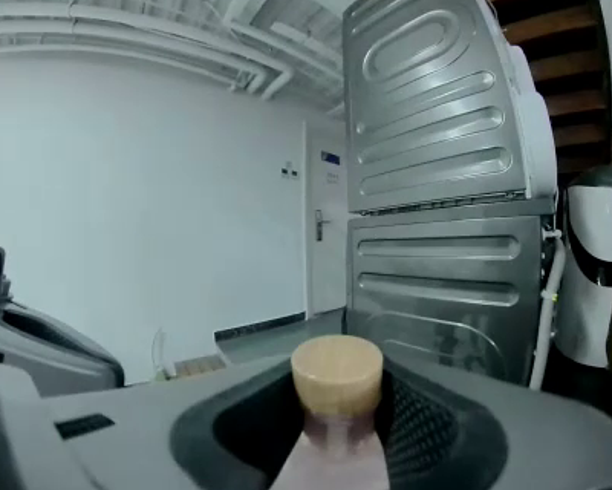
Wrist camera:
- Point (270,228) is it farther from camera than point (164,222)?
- Yes.
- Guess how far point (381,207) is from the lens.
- 0.6m.
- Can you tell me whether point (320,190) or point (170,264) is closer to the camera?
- That's point (170,264).
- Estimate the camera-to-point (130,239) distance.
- It's about 1.5m away.
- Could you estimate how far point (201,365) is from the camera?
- Around 1.6m.
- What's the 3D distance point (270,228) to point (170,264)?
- My estimate is 0.9m.
